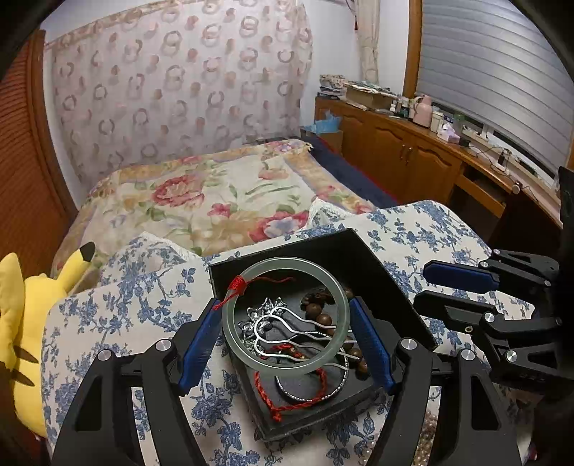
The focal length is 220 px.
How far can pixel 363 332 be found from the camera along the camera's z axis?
92 millimetres

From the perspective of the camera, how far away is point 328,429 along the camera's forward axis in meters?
0.120

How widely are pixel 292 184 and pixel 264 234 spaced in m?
0.354

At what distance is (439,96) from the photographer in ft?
3.639

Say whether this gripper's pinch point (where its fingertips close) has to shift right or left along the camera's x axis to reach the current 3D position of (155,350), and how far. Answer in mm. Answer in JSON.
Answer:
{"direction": "left", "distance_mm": 50}

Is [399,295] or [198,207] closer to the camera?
[399,295]

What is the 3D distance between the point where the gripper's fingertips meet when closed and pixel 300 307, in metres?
0.071

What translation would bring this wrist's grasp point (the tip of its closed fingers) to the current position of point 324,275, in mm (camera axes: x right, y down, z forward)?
(23, -16, 1)

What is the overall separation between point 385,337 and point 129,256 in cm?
62.2

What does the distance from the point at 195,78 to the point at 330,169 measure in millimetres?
1358

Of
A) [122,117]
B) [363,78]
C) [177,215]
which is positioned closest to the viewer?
[177,215]

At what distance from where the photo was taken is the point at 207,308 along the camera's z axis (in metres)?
0.102

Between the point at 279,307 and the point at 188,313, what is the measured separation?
0.087 m

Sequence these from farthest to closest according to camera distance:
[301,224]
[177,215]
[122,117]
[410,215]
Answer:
[122,117], [177,215], [301,224], [410,215]

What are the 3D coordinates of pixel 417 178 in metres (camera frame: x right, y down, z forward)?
(0.832, -0.419, 1.188)

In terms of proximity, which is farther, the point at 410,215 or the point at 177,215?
the point at 177,215

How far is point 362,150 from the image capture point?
5.064 feet

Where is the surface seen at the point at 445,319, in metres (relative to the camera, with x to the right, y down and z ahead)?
(0.090, 0.043, 0.097)

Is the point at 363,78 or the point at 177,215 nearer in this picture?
the point at 177,215

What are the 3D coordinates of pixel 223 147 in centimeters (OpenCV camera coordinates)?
(-57.1, -87.6, 180.4)

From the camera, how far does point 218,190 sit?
881 millimetres

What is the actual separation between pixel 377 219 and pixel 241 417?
0.934 feet

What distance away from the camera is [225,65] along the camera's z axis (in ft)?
4.288

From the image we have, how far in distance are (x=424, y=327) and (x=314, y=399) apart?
0.313 ft

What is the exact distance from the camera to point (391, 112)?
1.321 m

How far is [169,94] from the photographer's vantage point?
1266 mm

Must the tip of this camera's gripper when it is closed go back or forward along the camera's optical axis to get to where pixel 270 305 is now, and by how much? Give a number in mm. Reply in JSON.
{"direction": "forward", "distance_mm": 58}
